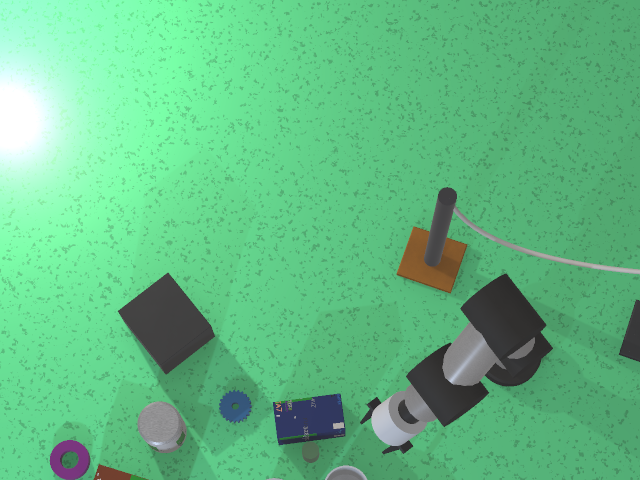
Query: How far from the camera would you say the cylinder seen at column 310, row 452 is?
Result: 8.7 feet
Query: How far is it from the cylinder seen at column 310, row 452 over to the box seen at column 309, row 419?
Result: 0.2 feet
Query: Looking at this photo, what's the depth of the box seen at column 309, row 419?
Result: 8.7 feet
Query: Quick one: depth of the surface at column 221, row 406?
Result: 8.9 feet
